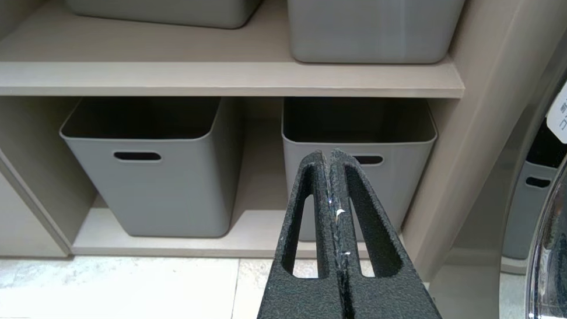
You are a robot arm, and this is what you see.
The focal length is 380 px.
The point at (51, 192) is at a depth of 75.2 cm.
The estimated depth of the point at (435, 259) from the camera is 73.2 cm.
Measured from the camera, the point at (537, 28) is 40.1 cm away.
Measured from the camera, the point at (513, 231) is 38.6 cm away.
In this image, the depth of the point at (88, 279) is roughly 80.9 cm.
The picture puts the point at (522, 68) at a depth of 43.6 cm.
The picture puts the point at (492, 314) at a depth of 43.3 cm.
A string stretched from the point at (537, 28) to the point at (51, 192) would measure 83.6 cm.
